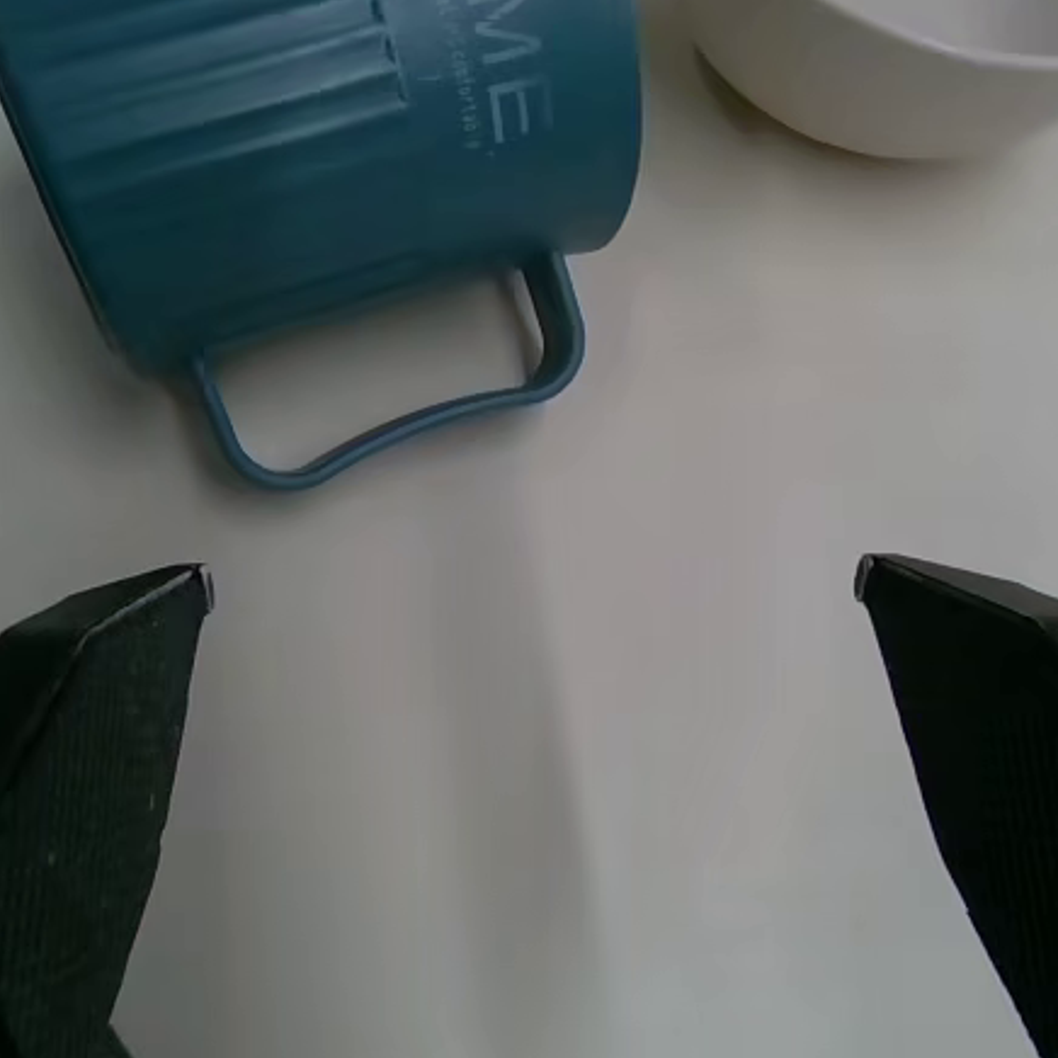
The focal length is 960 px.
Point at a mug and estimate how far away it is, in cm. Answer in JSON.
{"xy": [280, 132], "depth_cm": 14.7}
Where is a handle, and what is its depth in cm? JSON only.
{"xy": [559, 319], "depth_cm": 19.7}
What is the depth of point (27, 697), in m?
0.066
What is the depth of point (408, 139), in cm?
15.3
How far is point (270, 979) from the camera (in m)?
0.172
